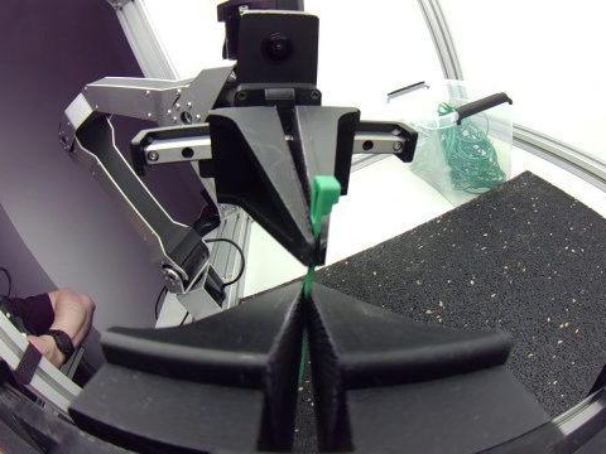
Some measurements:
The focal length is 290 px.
How much more distant than the surface at 217,141 is the surface at 78,77?
Answer:
~1.228m
what is distance between the surface at 126,133 and the surface at 78,77
Answer:
~0.728m
what depth is the surface at 126,133 at
Answer:
~2.037m
Guess how far the surface at 333,93 is from the lens.
Answer:
~0.695m
